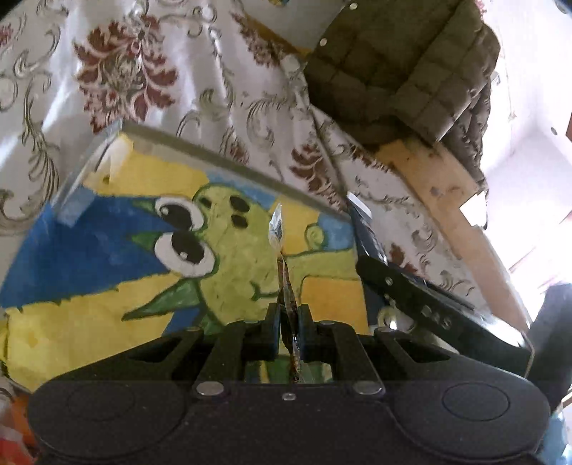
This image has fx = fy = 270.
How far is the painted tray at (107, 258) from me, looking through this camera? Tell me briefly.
Looks like 16.3 cm.
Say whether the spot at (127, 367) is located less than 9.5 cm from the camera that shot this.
Yes.
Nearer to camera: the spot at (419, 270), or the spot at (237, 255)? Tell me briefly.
Pretty sure it's the spot at (237, 255).
